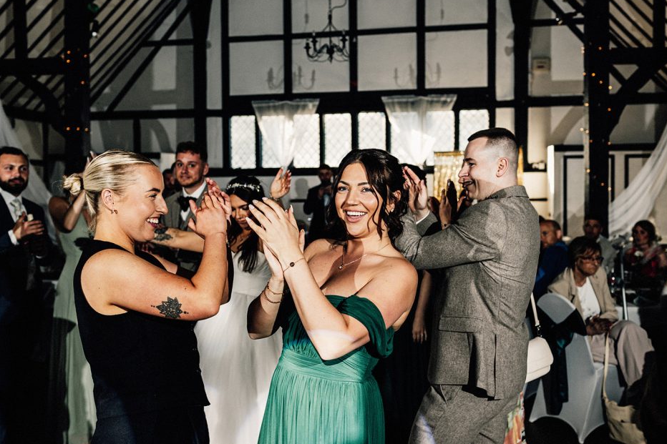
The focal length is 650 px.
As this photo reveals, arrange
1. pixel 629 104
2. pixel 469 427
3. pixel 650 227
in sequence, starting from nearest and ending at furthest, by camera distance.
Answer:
pixel 469 427
pixel 650 227
pixel 629 104

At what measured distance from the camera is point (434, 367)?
229 cm

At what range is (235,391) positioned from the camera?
9.71 feet

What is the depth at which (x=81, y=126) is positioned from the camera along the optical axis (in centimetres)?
708

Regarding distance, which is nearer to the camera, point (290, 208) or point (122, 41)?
point (290, 208)

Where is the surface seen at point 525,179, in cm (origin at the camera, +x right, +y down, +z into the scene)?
(335, -75, 1135)

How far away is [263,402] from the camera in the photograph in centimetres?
300

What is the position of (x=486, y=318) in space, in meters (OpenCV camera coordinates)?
(0.52, 0.33, 2.23)

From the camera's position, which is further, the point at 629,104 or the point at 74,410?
the point at 629,104

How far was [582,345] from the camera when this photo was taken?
4026mm

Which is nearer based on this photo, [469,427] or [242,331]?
[469,427]

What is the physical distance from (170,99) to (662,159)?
863cm

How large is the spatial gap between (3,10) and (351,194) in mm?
8884

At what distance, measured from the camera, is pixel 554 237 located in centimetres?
605

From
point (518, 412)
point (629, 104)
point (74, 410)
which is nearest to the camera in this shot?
point (518, 412)

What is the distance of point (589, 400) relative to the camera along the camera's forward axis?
3976mm

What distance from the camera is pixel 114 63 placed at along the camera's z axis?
12.1m

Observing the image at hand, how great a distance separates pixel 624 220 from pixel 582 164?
2.15 m

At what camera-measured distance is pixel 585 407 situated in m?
3.99

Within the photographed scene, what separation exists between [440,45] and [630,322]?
8578mm

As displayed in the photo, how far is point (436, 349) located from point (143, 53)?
11.7 m

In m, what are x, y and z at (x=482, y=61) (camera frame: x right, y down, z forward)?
(2.66, -2.88, 11.65)

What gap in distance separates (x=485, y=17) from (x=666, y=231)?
16.0 feet
